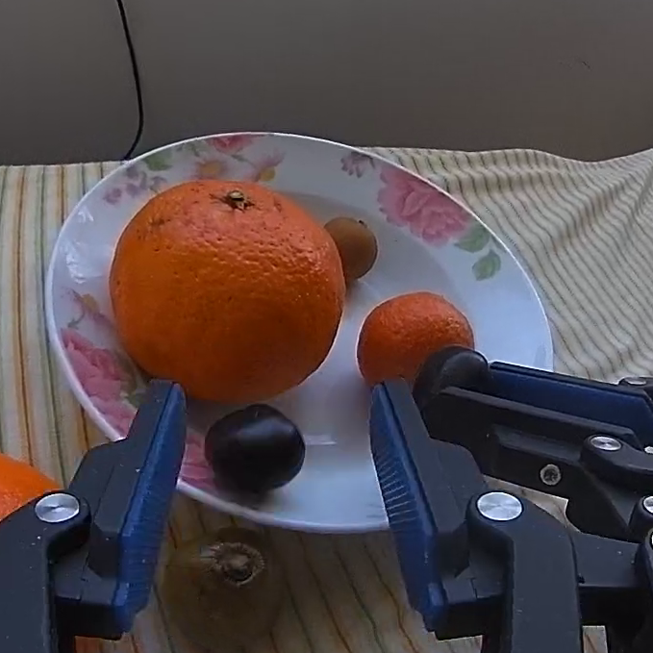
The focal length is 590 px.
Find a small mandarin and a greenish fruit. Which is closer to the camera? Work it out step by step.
Small mandarin: at (411, 336), depth: about 18.4 cm
Greenish fruit: at (223, 586), depth: about 12.3 cm
Compare the depths: 12.3 < 18.4
Closer to the camera: greenish fruit
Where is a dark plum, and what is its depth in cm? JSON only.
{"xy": [254, 451], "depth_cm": 13.6}
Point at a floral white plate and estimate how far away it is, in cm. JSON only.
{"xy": [516, 307], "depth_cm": 21.4}
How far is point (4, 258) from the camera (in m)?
0.220
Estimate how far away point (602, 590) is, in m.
0.061
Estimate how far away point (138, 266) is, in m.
0.163
